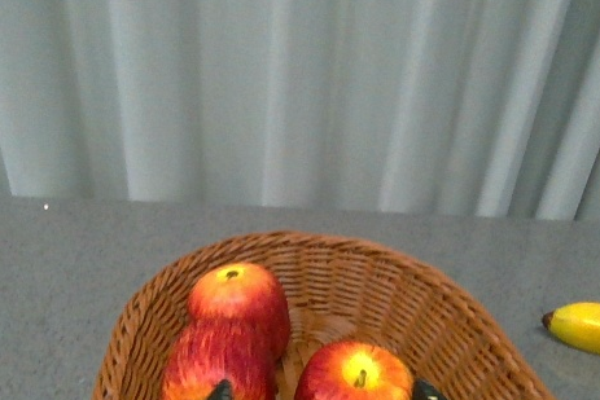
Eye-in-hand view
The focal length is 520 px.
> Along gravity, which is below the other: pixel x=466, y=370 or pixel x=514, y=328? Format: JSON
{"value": "pixel x=514, y=328"}
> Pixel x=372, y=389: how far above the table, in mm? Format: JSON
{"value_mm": 71}
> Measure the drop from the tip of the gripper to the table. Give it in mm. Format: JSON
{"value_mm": 187}
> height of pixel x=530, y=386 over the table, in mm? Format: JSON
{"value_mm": 66}
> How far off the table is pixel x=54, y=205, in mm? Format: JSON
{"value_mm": 0}
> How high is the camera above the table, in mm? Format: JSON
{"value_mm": 259}
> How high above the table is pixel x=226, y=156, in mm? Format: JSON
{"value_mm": 55}
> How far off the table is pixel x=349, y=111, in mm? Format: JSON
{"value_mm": 114}
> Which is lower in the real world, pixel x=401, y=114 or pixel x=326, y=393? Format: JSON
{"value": "pixel x=326, y=393"}
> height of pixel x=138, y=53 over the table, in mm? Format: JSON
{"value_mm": 171}
